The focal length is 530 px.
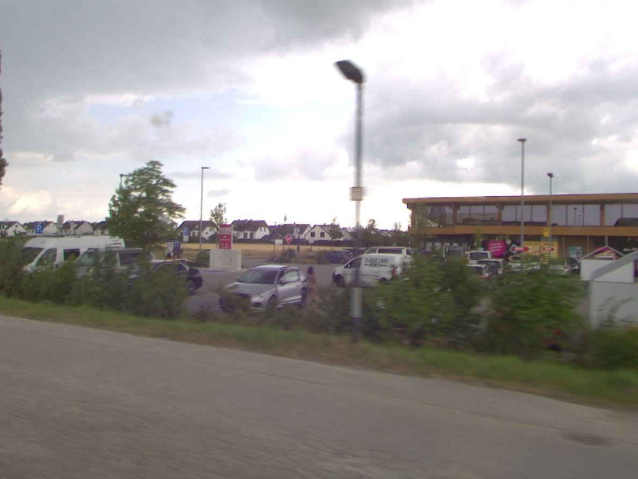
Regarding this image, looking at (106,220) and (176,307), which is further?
(106,220)

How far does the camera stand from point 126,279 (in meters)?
15.6

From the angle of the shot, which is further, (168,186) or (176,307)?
(168,186)

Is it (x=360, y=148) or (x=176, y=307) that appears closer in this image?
(x=360, y=148)

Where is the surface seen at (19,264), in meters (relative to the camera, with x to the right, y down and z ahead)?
(-10.99, 0.89, 18.73)

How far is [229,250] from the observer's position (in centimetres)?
4131

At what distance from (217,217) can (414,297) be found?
2085 inches

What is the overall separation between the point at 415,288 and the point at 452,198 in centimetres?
6127

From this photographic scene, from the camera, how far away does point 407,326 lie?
34.3 feet

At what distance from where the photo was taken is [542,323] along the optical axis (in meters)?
9.14

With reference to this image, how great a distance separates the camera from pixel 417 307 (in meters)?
10.3

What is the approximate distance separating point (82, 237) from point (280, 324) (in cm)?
1778

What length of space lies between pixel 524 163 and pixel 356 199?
83.0 feet

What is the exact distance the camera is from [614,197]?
204ft

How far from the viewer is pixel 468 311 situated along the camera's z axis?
440 inches

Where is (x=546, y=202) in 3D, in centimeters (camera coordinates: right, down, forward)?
(2817, -444, 6716)

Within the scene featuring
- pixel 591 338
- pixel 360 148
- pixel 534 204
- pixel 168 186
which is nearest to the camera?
pixel 360 148

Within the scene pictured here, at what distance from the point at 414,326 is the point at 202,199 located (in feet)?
120

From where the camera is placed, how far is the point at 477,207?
7169 cm

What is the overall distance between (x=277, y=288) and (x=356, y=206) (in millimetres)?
10665

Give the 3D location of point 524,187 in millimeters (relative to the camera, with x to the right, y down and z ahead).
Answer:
(11565, -2834, 30429)

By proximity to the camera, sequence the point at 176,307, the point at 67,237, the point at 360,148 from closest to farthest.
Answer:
the point at 360,148 → the point at 176,307 → the point at 67,237

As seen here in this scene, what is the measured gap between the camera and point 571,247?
60.1 m
